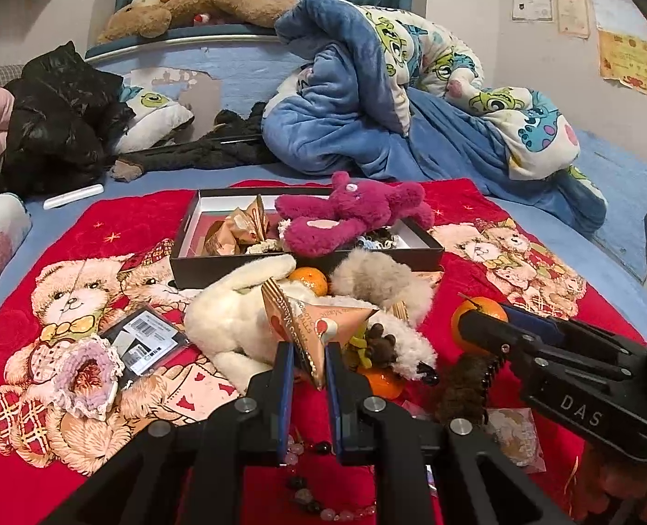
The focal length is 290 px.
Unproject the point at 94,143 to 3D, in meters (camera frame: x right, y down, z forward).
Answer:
(-0.578, -0.317, 0.500)

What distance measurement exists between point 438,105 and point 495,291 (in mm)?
715

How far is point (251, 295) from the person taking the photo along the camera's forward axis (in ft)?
0.640

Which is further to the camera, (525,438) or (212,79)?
(212,79)

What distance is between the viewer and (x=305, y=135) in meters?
0.630

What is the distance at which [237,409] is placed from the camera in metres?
0.069

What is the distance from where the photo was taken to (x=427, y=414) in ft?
0.576

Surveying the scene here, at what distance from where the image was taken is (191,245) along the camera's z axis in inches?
12.96

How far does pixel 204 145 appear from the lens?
0.723 meters

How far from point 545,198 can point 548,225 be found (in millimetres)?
221

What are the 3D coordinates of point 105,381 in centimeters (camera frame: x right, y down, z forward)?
(-15.0, 8.1, 14.0)

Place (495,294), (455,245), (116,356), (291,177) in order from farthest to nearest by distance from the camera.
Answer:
1. (291,177)
2. (455,245)
3. (495,294)
4. (116,356)

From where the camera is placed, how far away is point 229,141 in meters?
0.778

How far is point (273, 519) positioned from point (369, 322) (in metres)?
0.139

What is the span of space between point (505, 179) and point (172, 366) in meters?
0.994

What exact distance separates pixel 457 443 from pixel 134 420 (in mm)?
184

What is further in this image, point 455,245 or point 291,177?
point 291,177

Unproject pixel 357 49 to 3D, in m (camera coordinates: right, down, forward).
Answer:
(0.093, -0.533, 0.559)

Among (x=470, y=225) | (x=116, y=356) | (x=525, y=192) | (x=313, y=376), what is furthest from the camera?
(x=525, y=192)

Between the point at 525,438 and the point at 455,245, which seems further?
the point at 455,245

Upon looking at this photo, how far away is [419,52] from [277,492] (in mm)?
1157

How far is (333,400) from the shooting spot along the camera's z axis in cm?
7.8

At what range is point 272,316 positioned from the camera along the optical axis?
0.438 ft
